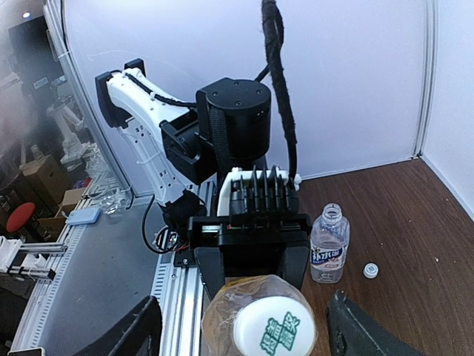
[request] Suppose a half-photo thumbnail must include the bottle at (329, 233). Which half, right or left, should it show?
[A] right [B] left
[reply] [A]
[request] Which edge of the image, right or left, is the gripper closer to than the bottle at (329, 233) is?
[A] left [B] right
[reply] [A]
